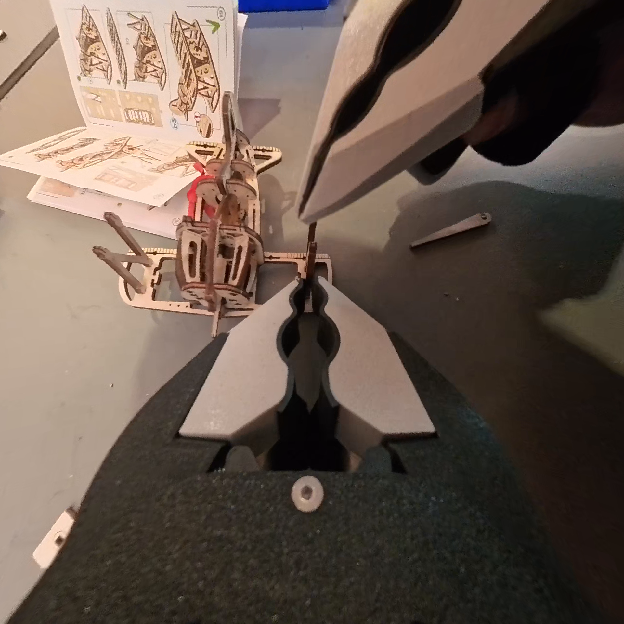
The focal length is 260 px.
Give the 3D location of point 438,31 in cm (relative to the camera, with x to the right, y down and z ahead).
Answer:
(3.6, -8.0, 7.4)

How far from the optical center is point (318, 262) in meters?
0.17

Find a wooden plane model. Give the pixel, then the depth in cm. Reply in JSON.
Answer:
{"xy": [219, 263], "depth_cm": 13.8}

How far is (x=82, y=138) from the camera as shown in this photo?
226 millimetres

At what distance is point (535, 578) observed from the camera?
4.1cm

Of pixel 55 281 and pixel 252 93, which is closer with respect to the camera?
pixel 55 281

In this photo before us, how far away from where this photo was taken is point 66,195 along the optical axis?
0.22 metres

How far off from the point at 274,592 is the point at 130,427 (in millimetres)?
49

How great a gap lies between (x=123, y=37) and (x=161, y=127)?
0.06 meters

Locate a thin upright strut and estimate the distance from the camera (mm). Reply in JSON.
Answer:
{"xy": [311, 251], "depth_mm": 145}

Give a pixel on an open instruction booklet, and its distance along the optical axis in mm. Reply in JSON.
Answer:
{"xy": [101, 101], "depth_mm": 233}

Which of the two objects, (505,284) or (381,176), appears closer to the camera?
(381,176)

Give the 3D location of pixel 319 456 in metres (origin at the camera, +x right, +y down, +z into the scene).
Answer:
(0.004, 0.076, 0.137)

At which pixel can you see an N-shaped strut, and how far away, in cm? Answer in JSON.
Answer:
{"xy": [122, 271], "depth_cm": 13.8}

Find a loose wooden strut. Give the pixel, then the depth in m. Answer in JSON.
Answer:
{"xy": [449, 229], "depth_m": 0.164}

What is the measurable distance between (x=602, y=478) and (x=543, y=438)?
26mm

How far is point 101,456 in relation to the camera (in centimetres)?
15.1

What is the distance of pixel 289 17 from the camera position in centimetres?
27.0

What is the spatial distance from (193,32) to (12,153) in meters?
0.17

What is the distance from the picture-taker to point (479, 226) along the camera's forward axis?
0.540 feet

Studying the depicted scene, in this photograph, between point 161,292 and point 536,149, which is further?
point 161,292

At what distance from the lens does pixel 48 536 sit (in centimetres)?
13.8
